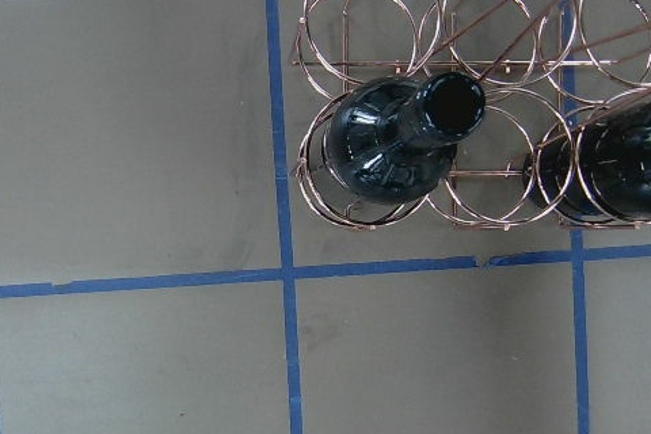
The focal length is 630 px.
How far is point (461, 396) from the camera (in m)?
0.518
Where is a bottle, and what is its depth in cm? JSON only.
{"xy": [395, 129], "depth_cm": 31.5}
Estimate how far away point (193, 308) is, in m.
0.509
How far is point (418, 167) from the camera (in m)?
0.336
